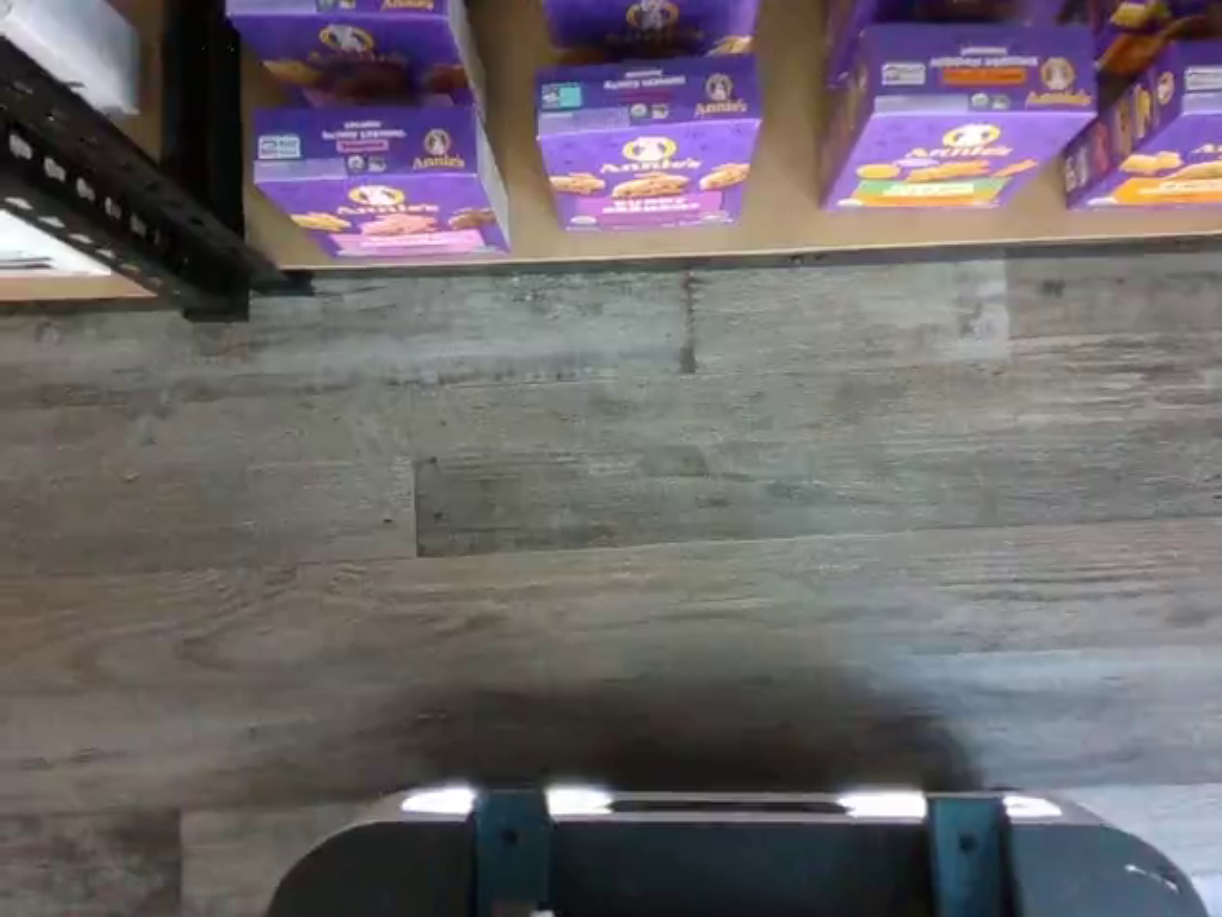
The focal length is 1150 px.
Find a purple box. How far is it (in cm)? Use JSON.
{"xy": [646, 144], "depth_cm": 73.1}
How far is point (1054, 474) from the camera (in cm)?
95.2
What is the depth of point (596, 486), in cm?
95.8
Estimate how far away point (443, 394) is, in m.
0.970
